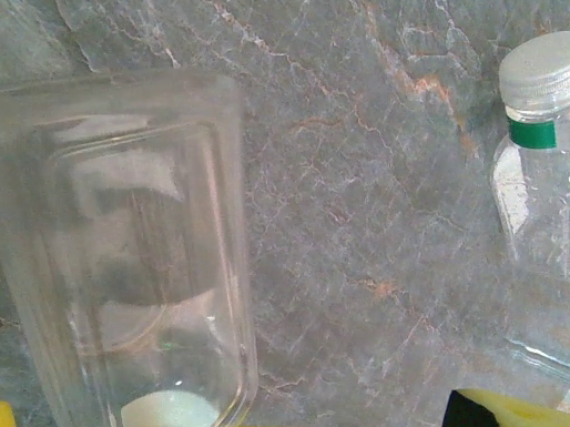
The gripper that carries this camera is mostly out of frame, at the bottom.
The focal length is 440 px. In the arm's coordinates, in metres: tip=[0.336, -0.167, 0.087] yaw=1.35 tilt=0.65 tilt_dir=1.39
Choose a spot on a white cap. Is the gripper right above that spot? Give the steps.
White cap: pixel (541, 72)
Spot straight below the gripper: (100, 286)
Offset right in the picture ≈ 0.227 m
Offset up in the picture ≈ 0.058 m
Picture right, in the arm's axes = (cos(yaw), sin(yaw)) = (cos(1.35), sin(1.35)) = (0.219, 0.976)
Picture up, in the arm's axes = (-sin(yaw), cos(yaw)) = (-0.976, 0.219)
Move = offset right * picture right + offset up * picture up = 0.227 * (0.219, 0.976) + 0.058 * (-0.976, 0.219) = (-0.007, 0.234) m
New position = tip + move = (0.336, -0.167) + (-0.007, 0.234) = (0.329, 0.067) m
Length of the move = sqrt((-0.007)^2 + 0.234^2) = 0.234 m
Lined up (within 0.02 m)? 0.234 >= 0.02, so no
